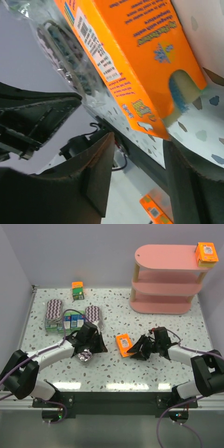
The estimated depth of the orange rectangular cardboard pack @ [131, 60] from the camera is 104 millimetres.
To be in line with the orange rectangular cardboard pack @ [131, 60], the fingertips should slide 3 millimetres left.
